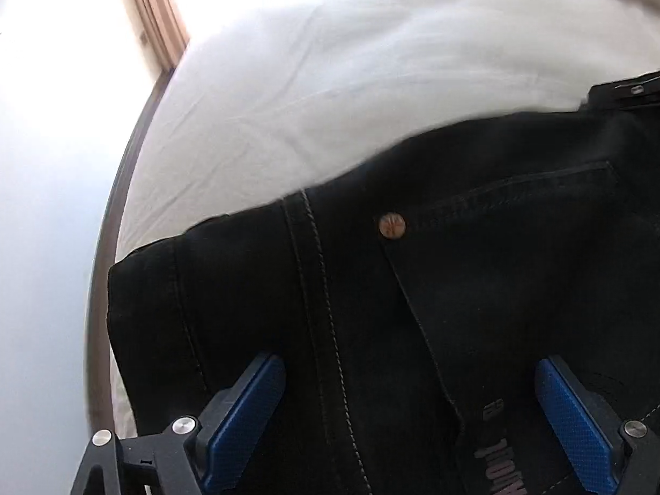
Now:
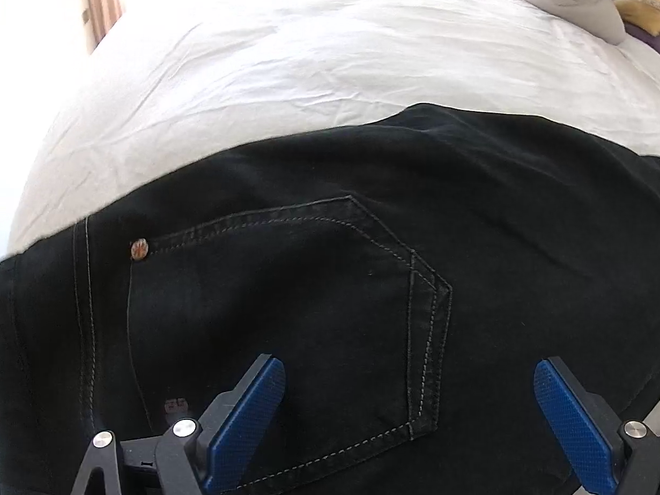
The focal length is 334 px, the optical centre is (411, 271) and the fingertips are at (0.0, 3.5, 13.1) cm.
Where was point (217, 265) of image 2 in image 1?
[514, 240]
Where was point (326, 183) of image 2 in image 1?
[584, 150]
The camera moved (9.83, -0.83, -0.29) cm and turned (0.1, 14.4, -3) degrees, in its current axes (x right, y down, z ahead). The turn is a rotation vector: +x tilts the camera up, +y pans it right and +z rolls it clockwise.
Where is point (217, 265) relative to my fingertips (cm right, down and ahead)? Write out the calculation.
Match in image 1: (514, 240)
Lens distortion: too large to triangulate
Estimated depth ≈ 13.2 cm
Right of the camera ≈ -8.8 cm
Down from the camera ≈ -0.2 cm
Offset = (right, down, depth) - fingertips = (-8.8, -0.2, 13.2) - (0.0, 3.5, 13.1) = (-8.8, -3.7, 0.1) cm
Between the fingers? no
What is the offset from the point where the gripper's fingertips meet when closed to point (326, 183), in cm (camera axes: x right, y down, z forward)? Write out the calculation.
Match in image 1: (584, 150)
Lens distortion: too large to triangulate
Estimated depth ≈ 16.5 cm
Right of the camera ≈ -4.4 cm
Down from the camera ≈ -4.6 cm
Offset = (right, down, depth) - fingertips = (-4.4, -4.6, 16.5) - (0.0, 3.5, 13.1) = (-4.4, -8.1, 3.4) cm
Between the fingers? no
